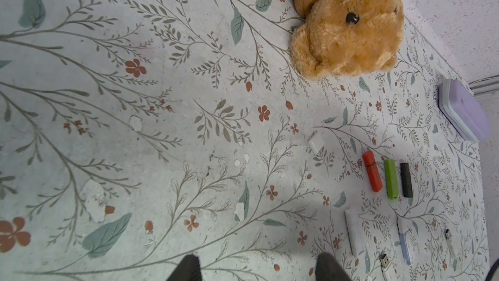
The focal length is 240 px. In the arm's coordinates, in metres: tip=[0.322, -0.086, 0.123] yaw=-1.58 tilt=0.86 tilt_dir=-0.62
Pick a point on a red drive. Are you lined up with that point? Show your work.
Red drive: at (372, 176)
Where the gripper would land if lowered straight down: (183, 224)
Offset right in the image ~ 0.261 m
Offset up in the image ~ 0.039 m
Image right, in the arm's axes = (cos(yaw), sin(yaw)) = (cos(-1.58), sin(-1.58)) = (-0.009, -1.000)
Image up, in the arm's axes = (-sin(yaw), cos(yaw)) = (1.000, -0.009)
Move = offset right * image right + offset up * image up = 0.261 * (-0.009, -1.000) + 0.039 * (1.000, -0.009) = (0.037, -0.261) m
New position = tip + move = (0.322, -0.086) + (0.037, -0.261) = (0.359, -0.347) m
Distance to move = sqrt(0.037**2 + (-0.261)**2) = 0.264 m
Lined up (within 0.02 m)? 0.264 >= 0.02, so no
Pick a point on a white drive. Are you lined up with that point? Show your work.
White drive: at (354, 232)
Where the gripper would land if lowered straight down: (183, 224)
Offset right in the image ~ 0.215 m
Offset up in the image ~ -0.027 m
Image right, in the arm's axes = (cos(yaw), sin(yaw)) = (cos(-1.58), sin(-1.58)) = (-0.009, -1.000)
Image up, in the arm's axes = (-sin(yaw), cos(yaw)) = (1.000, -0.009)
Move = offset right * image right + offset up * image up = 0.215 * (-0.009, -1.000) + (-0.027) * (1.000, -0.009) = (-0.029, -0.215) m
New position = tip + move = (0.322, -0.086) + (-0.029, -0.215) = (0.293, -0.301) m
Distance to move = sqrt((-0.029)**2 + (-0.215)**2) = 0.217 m
Lined up (within 0.02 m)? 0.217 >= 0.02, so no
